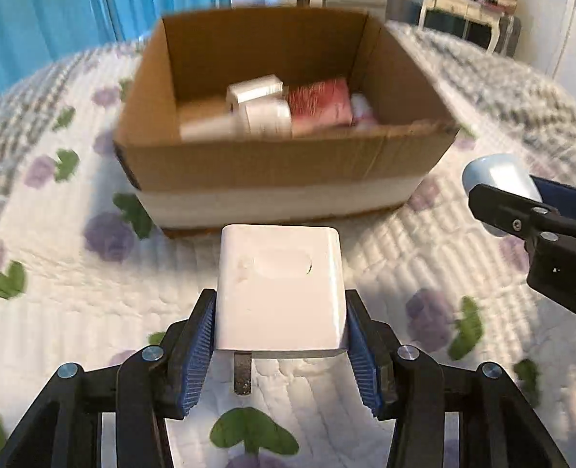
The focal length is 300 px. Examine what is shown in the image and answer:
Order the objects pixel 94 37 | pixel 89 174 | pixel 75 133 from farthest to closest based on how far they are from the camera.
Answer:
pixel 94 37, pixel 75 133, pixel 89 174

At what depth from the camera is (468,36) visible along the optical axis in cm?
164.9

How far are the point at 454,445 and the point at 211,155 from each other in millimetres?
238

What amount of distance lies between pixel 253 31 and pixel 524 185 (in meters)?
0.27

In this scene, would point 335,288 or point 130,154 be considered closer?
point 335,288

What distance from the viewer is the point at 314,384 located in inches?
6.94

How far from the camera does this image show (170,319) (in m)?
0.19

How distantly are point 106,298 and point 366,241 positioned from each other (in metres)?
0.21

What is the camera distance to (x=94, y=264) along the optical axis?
7.39 inches

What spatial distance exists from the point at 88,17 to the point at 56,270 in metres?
1.97

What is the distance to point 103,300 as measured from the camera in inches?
7.12

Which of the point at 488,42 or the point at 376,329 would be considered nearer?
the point at 376,329

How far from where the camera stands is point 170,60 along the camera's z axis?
246 millimetres

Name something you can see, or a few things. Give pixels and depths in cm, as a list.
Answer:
- cardboard box (280, 175): 17.7 cm
- white plug charger (280, 286): 9.7 cm

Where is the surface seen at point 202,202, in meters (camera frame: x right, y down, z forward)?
(-0.056, -0.021, 0.190)

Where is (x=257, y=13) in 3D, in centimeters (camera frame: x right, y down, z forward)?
(-2.8, -21.2, 22.7)

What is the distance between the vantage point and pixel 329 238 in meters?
0.11

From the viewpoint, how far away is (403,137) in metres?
0.16
